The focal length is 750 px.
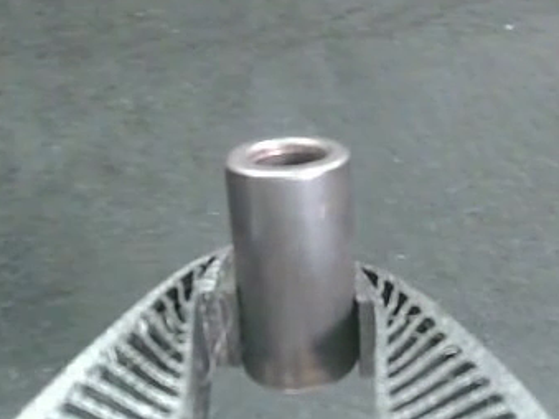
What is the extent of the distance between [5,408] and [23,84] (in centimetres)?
9.7

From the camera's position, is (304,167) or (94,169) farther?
(94,169)

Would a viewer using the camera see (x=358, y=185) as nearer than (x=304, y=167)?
No

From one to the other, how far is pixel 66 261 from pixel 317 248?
0.407 feet

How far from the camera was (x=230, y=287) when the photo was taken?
0.394ft

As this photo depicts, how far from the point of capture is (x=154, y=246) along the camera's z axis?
0.222 metres

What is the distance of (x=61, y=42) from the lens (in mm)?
245

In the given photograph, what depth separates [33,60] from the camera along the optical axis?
24.1cm

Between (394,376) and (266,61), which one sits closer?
(394,376)

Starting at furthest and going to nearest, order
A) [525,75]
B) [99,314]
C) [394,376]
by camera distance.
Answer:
[525,75], [99,314], [394,376]

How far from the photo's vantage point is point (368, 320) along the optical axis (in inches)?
4.70

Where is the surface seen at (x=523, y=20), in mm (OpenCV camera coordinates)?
(92, -71, 274)

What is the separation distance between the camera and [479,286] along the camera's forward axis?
0.758ft

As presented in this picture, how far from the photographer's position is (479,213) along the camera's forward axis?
0.790 feet

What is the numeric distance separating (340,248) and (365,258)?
0.116m

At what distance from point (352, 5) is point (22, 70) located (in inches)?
4.51

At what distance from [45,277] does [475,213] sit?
0.132m

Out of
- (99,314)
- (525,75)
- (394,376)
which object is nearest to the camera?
(394,376)

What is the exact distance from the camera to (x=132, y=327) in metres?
0.107

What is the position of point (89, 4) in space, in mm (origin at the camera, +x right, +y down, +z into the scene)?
(-64, -69, 252)

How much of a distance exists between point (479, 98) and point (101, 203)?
0.433 feet

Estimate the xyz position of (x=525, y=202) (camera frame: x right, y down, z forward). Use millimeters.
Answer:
(81, -2, 245)

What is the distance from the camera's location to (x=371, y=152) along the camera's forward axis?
0.244 metres
